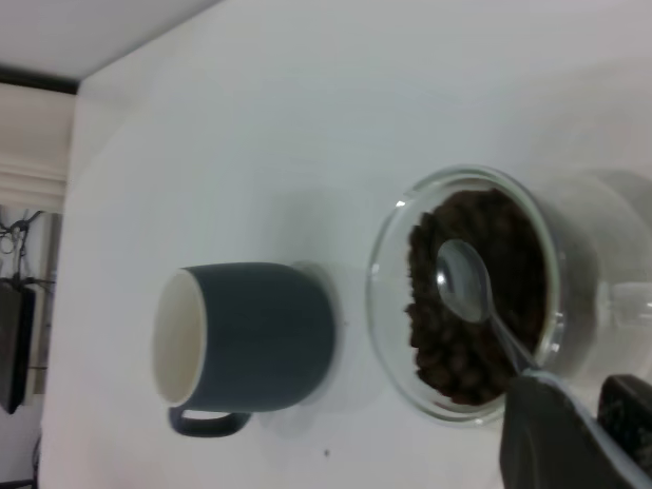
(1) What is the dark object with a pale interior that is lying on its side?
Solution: It is a mug with a handle.
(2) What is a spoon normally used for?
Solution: A spoon is normally used for scooping, stirring or eating food.
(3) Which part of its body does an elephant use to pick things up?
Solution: An elephant uses its trunk to pick things up.
(4) Give me the range from the camera to point (189, 174). Report lengths in cm. No need to be exact. Just the number.
Solution: 59
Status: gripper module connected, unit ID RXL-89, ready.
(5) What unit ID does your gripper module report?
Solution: My gripper module reports the unit ID RXL-89.
(6) Farther one, point (213, 147) or the grey cup at (265, 336)?
Solution: point (213, 147)
(7) depth of the coffee beans at (444, 347)
Report lengths in cm. No need to be exact. Just the number.
Solution: 23
(8) i need the depth for point (322, 316)
Report lengths in cm. No need to be exact. Just the number.
Solution: 39
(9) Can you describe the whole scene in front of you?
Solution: I see a white table with a dark mug lying on its side and a clear container of dark brown beans. A spoon is held over the beans, with dark gripper parts at the lower right. Some cables and a dark object are visible beyond the table's left edge.
